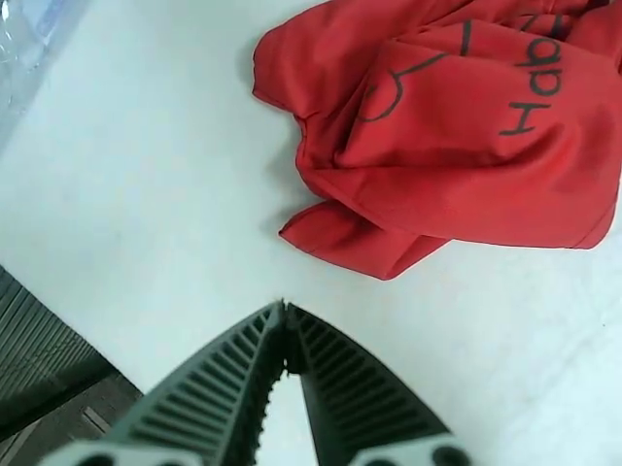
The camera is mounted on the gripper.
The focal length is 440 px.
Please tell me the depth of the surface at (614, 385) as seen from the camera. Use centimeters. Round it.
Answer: 23cm
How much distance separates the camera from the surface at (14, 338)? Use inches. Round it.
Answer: 43in
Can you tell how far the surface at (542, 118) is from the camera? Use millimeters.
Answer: 189mm
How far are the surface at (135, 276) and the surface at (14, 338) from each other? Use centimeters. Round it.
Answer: 106cm
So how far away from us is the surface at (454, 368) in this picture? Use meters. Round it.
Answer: 0.25m
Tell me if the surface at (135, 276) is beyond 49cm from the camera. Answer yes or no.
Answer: No
